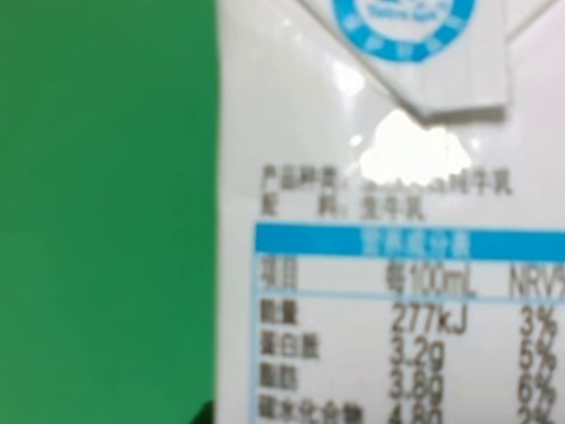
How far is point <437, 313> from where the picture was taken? Looks like 7.8 cm.
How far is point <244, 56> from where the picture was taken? Looks like 8.3 cm.
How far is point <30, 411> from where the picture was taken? Looks like 33.8 cm.
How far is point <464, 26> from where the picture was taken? Looks like 7.9 cm.
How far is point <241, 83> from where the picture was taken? Looks like 8.3 cm.
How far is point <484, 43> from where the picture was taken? Looks like 7.8 cm.
